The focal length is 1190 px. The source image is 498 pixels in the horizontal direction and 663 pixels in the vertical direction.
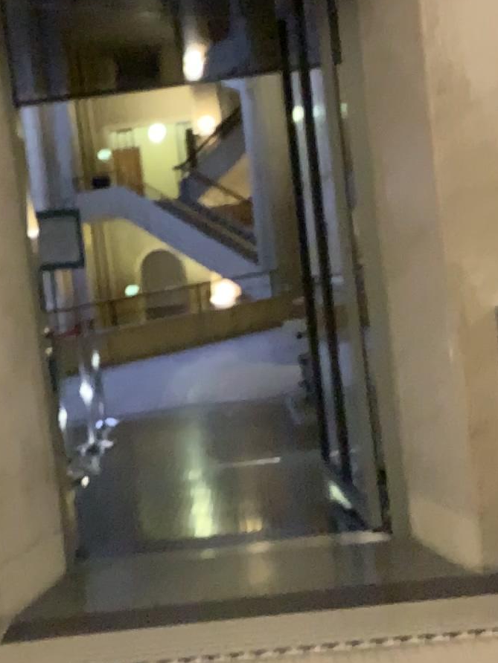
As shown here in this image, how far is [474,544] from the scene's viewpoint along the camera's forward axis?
15.6 ft

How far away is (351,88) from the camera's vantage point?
198 inches

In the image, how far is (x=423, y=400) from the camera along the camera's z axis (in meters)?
4.92

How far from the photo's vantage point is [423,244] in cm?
468

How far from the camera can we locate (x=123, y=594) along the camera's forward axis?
4719 millimetres

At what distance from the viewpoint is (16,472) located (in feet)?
16.0

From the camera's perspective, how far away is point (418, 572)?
4717mm
